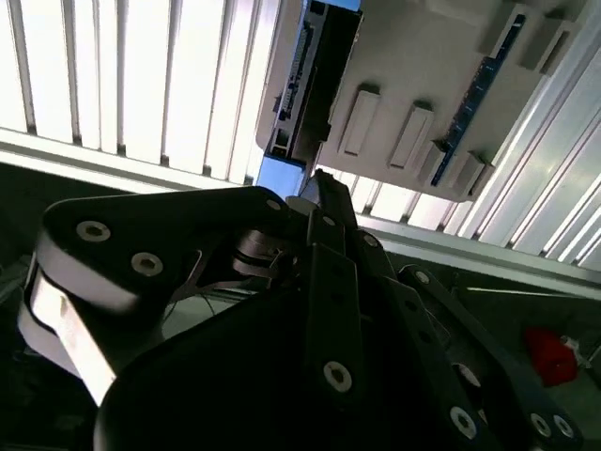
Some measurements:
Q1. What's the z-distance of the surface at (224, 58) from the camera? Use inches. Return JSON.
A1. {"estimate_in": 11.7}

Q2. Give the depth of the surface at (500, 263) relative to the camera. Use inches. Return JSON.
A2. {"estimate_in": 15.7}

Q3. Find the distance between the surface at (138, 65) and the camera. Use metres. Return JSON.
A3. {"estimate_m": 0.300}

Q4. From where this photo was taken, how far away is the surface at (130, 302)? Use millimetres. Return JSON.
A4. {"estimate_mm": 69}

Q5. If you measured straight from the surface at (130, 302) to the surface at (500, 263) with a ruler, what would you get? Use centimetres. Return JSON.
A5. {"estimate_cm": 41.3}

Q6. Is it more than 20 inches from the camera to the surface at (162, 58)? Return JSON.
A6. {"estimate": false}

